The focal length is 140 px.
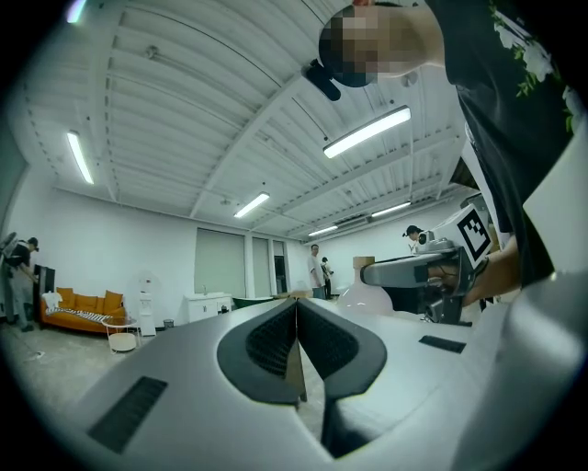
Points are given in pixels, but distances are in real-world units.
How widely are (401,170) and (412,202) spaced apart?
276.4 cm

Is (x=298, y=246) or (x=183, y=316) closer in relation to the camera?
(x=183, y=316)

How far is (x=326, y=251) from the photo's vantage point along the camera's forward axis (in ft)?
22.434

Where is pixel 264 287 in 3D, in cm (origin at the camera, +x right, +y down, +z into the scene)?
(-127.6, 214.2, 538.4)

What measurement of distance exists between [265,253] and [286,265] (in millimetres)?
1151

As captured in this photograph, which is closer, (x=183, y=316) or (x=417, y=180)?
(x=183, y=316)

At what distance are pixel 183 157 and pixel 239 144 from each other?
121.5 centimetres

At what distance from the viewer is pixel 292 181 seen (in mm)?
3106

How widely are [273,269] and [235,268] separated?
1683 millimetres

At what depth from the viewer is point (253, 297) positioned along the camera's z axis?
471.8 centimetres

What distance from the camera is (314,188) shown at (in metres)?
3.457

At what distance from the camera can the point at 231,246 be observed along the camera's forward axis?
4756 mm

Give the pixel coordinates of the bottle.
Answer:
[366,297]

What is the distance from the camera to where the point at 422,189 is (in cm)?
332.6

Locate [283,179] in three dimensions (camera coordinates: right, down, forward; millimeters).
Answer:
(-272, -1253, 3013)

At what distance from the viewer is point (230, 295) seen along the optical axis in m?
3.590

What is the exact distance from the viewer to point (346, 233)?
6.144 meters
